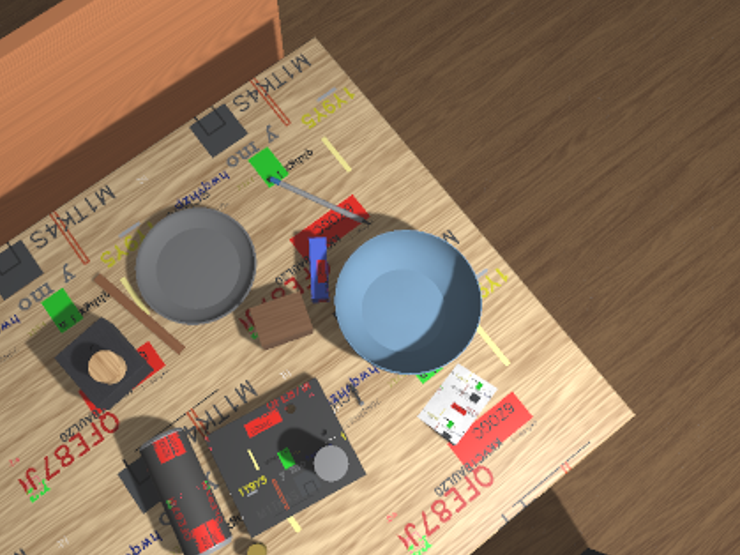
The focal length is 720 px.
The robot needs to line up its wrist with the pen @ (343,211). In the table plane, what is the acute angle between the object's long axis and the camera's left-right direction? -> 25 deg
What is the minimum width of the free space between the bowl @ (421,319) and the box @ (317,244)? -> 1.2 cm
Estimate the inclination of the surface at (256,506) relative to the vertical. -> 90 deg
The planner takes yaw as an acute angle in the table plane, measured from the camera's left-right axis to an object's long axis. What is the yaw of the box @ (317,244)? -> 86 deg
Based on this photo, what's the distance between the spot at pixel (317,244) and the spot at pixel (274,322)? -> 10.6 cm
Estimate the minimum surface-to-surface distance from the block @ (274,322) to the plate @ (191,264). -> 1.5 cm
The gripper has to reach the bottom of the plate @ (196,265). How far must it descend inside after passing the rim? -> 1.3 cm
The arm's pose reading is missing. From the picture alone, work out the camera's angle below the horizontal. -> 76 deg
